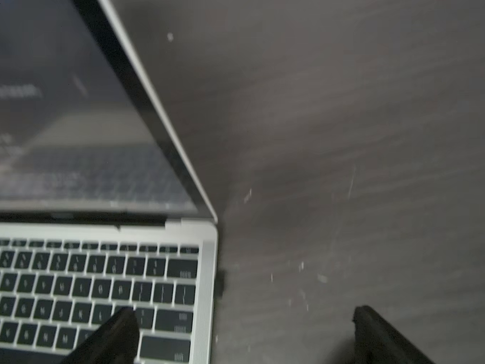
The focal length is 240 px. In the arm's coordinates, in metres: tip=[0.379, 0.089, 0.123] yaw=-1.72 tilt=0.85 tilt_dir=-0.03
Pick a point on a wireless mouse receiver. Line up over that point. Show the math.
Wireless mouse receiver: pixel (221, 283)
Going straight down, the gripper lands at: (270, 300)
Error right in the image: about -0.040 m
Error up in the image: about 0.011 m
Image right, in the arm's axes = (cos(yaw), sin(yaw)) = (cos(-1.72), sin(-1.72)) = (-0.149, -0.989)
Image up, in the arm's axes = (-sin(yaw), cos(yaw)) = (0.989, -0.149)
Move = error right * image right + error up * image up = -0.040 * (-0.149, -0.989) + 0.011 * (0.989, -0.149) = (0.017, 0.038) m
Goal = tip + move = (0.379, 0.089) + (0.017, 0.038) = (0.396, 0.127) m
Distance to move = sqrt(0.017^2 + 0.038^2) = 0.042 m
Lined up before the move (within 0.02 m)? 0.042 >= 0.02, so no
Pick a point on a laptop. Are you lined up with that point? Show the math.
Laptop: pixel (179, 228)
Going straight down, the gripper lands at: (270, 300)
Error right in the image: about -0.080 m
Error up in the image: about 0.054 m
Image right, in the arm's axes = (cos(yaw), sin(yaw)) = (cos(-1.72), sin(-1.72)) = (-0.149, -0.989)
Image up, in the arm's axes = (-sin(yaw), cos(yaw)) = (0.989, -0.149)
Move = error right * image right + error up * image up = -0.080 * (-0.149, -0.989) + 0.054 * (0.989, -0.149) = (0.065, 0.071) m
Goal = tip + move = (0.379, 0.089) + (0.065, 0.071) = (0.444, 0.160) m
Distance to move = sqrt(0.065^2 + 0.071^2) = 0.096 m
Lined up (within 0.02 m)? 0.096 >= 0.02, so no
